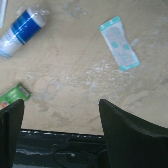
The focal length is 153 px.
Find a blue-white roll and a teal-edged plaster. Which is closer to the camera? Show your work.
Blue-white roll: pixel (20, 31), depth ~ 21.0 cm
Teal-edged plaster: pixel (119, 42), depth ~ 23.9 cm
Compare the depths: 21.0 < 23.9
Closer: blue-white roll
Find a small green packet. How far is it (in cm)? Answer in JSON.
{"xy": [14, 94], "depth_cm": 27.5}
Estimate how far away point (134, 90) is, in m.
0.284
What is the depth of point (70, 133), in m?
0.341
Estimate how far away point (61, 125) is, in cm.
33.0
